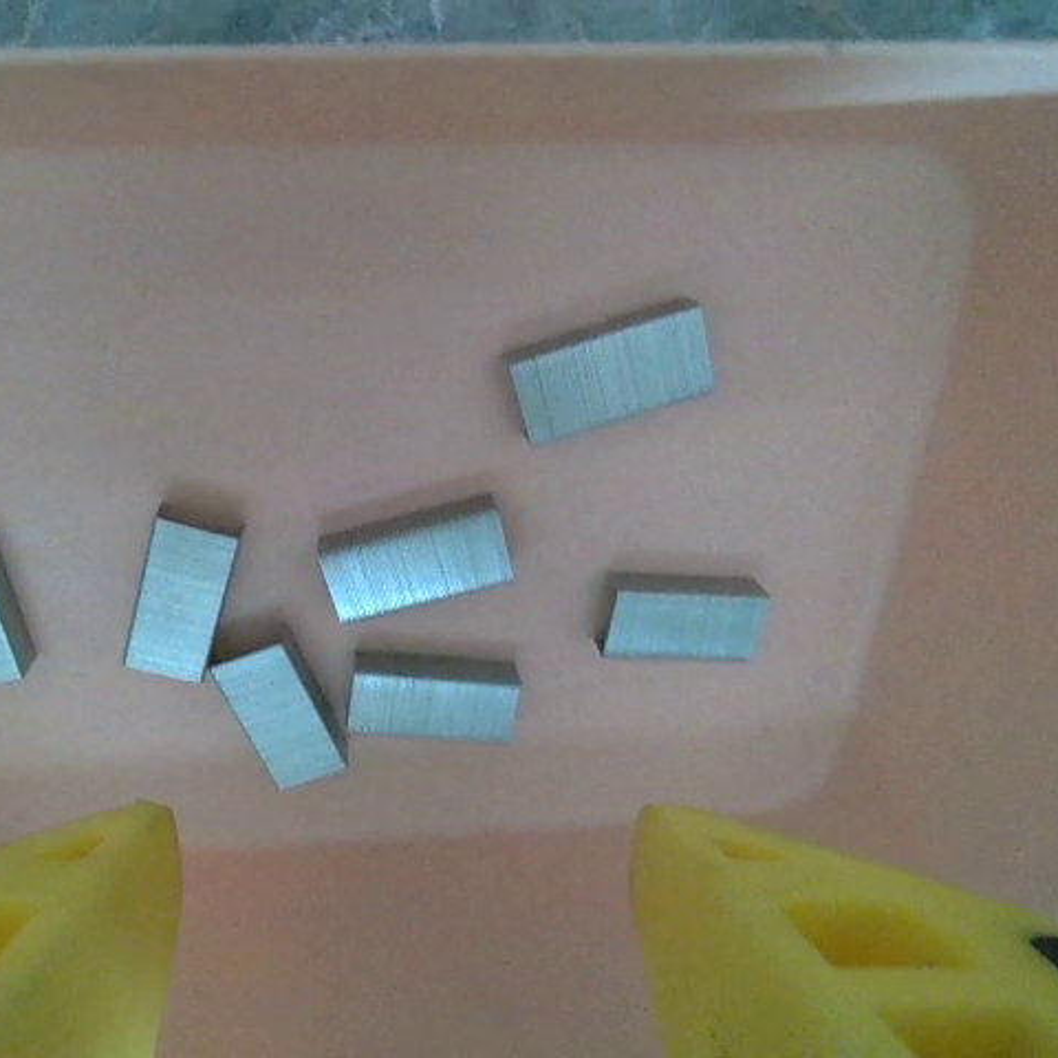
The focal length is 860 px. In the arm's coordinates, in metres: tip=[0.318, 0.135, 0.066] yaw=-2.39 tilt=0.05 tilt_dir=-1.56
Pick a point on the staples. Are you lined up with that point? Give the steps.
Staples: pixel (417, 554)
Where the gripper would land: (398, 615)
Error right in the image ≈ 0.003 m
Error up in the image ≈ 0.014 m
Image right, in the arm's axes = (cos(yaw), sin(yaw)) = (cos(-2.39), sin(-2.39)) = (-0.731, -0.683)
Image up, in the arm's axes = (-sin(yaw), cos(yaw)) = (0.683, -0.731)
Move = error right × image right + error up × image up = 0.003 × (-0.731, -0.683) + 0.014 × (0.683, -0.731) = (0.007, -0.012) m
Goal = tip + move = (0.318, 0.135) + (0.007, -0.012) = (0.325, 0.123) m
Length of the move = √(0.007² + (-0.012)²) = 0.014 m
Lined up (within 0.02 m)? 0.014 < 0.02, so yes
